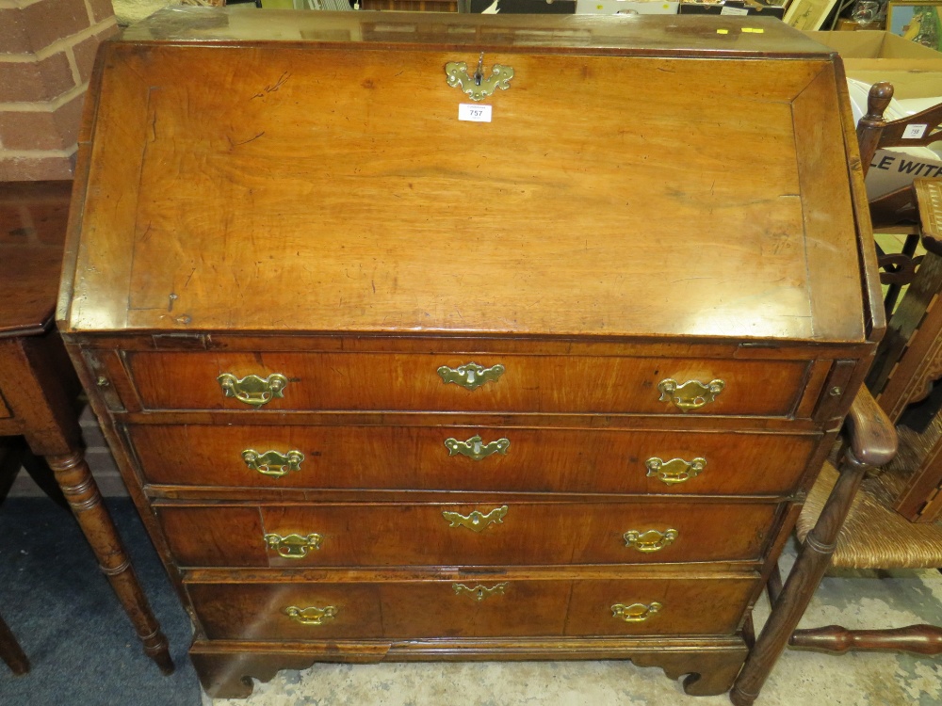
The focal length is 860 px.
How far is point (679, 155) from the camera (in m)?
1.010
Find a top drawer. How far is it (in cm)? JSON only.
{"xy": [465, 385], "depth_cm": 98.5}
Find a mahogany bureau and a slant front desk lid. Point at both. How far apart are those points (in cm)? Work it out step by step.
Mahogany bureau: at (465, 325), depth ≈ 93.9 cm
Slant front desk lid: at (466, 178), depth ≈ 99.7 cm
Offset across the image ≈ 17.2 cm
Depth offset = 99.7 − 93.9 = 5.8 cm
Distance = √(offset across the image² + depth offset²) = √(17.2² + 5.8²) = 18.2 cm
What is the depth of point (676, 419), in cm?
102.6
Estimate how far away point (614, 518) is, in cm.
114.0
